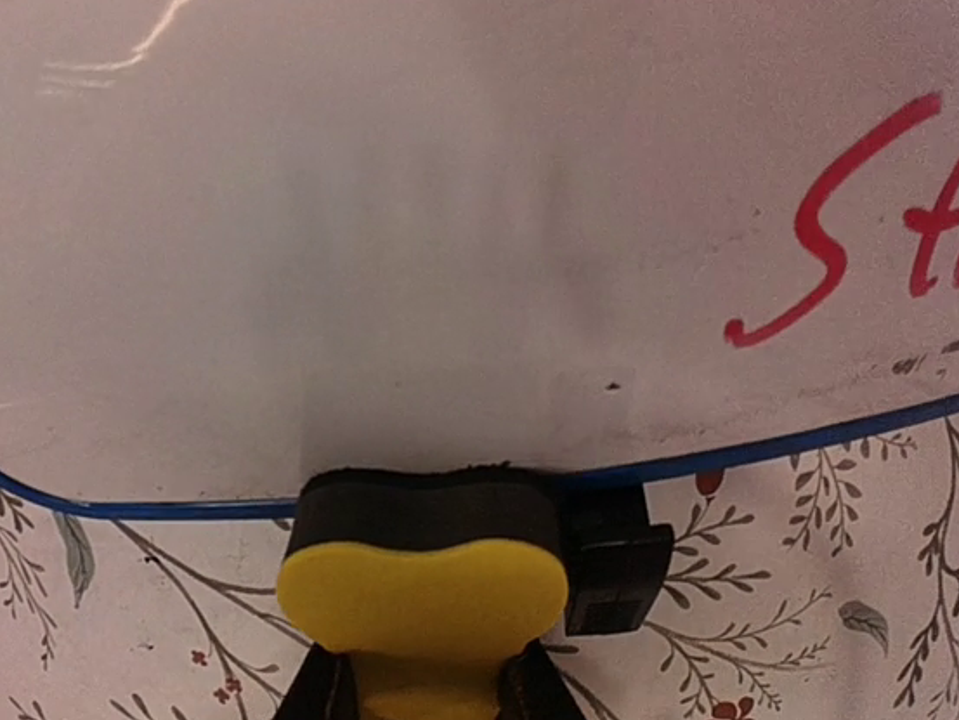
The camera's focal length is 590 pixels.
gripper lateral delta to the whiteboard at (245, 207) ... Left: 0.018 m.
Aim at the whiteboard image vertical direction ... Up.
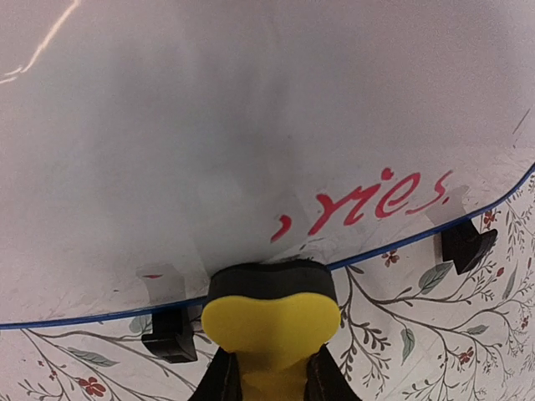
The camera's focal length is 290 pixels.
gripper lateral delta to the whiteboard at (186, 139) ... Left: 0.015 m.
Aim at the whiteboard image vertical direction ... Up.
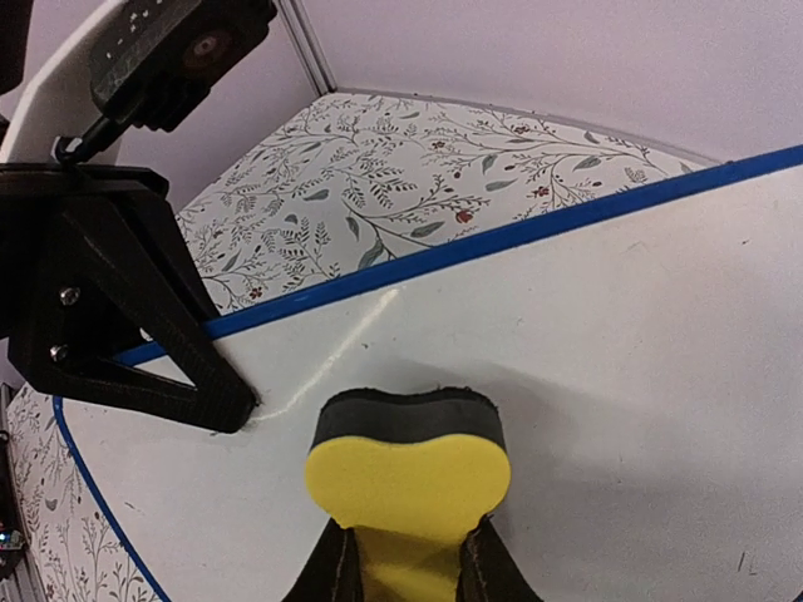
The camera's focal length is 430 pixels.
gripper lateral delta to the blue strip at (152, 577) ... Left: 0.112 m.
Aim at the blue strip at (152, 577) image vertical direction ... Down.
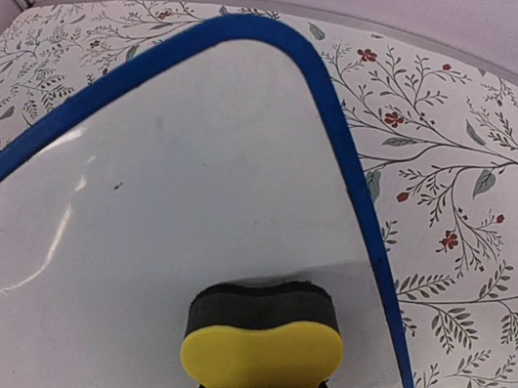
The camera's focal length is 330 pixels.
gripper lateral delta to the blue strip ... Left: 0.010 m.
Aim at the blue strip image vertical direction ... Up.
